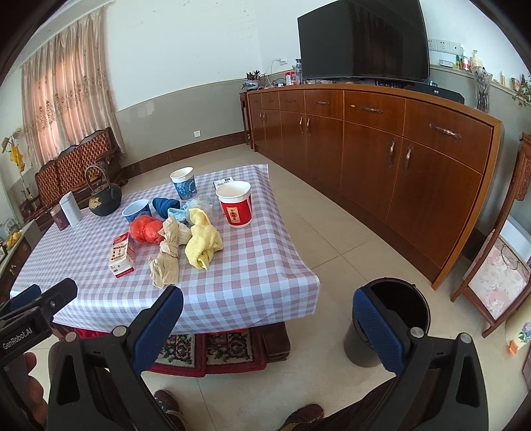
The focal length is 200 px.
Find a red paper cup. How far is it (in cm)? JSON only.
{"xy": [235, 193], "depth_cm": 37.8}
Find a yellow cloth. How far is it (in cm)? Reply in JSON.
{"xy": [205, 241], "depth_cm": 31.9}
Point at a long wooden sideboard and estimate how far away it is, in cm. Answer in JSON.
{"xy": [408, 160], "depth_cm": 65.4}
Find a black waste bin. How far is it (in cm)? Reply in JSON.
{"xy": [399, 295], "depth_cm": 51.1}
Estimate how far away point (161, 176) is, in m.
2.172
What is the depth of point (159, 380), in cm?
50.0
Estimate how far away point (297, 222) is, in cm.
116.4
